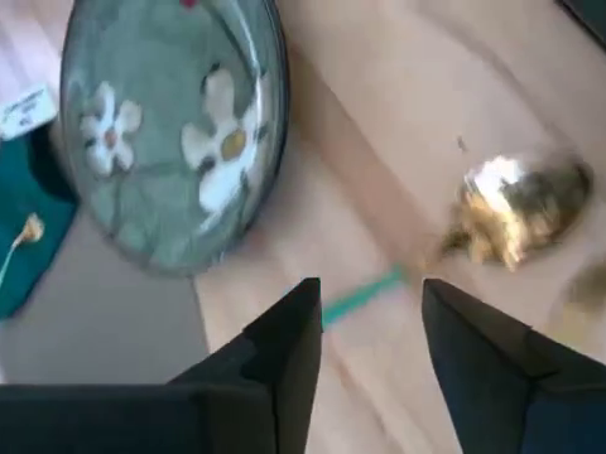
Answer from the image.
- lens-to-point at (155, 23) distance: 0.273 m.
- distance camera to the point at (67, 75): 0.311 m.
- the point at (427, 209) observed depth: 0.191 m.
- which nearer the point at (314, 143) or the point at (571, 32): The point at (571, 32).
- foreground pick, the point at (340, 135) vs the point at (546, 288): The point at (546, 288).
